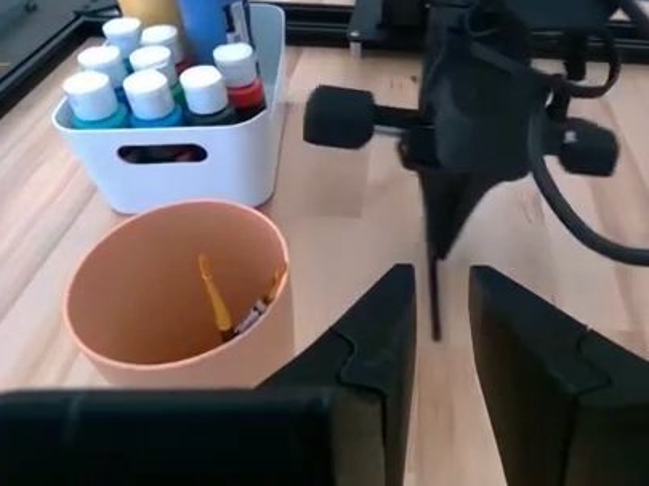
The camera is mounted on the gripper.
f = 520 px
What is the Euclidean distance from the gripper fingertips to the orange cup? Reply in plain English.

The Euclidean distance from the gripper fingertips to the orange cup is 14.8 cm.

